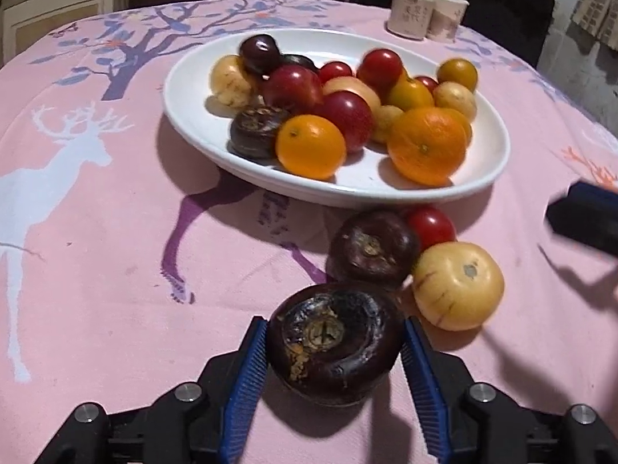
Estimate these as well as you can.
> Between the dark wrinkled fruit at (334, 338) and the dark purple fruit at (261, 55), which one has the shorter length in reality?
The dark purple fruit.
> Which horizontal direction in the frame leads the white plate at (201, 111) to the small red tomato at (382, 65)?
Right.
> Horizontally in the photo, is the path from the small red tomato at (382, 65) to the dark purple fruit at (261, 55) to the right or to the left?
Left.
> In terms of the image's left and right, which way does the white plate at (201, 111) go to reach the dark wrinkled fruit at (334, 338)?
Right.
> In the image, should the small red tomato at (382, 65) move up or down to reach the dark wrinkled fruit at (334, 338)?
Down.
